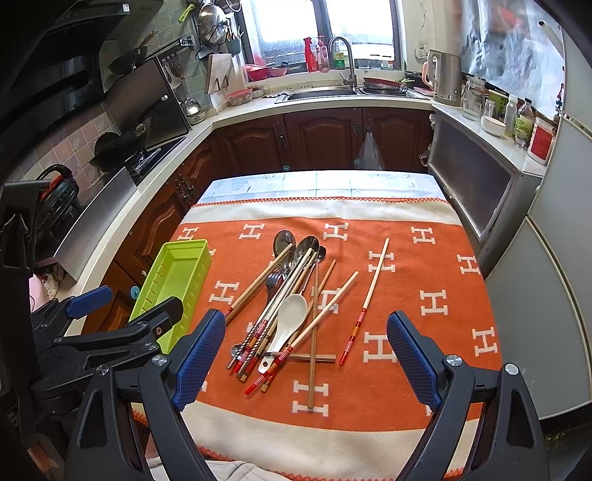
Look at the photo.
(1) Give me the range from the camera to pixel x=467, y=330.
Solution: 26.9cm.
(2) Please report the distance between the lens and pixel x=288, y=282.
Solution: 35.8cm.
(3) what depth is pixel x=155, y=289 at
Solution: 37.8cm.
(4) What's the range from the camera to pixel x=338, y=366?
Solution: 27.5cm.
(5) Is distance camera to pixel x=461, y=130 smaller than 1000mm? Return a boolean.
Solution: True
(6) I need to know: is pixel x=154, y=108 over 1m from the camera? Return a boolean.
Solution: False
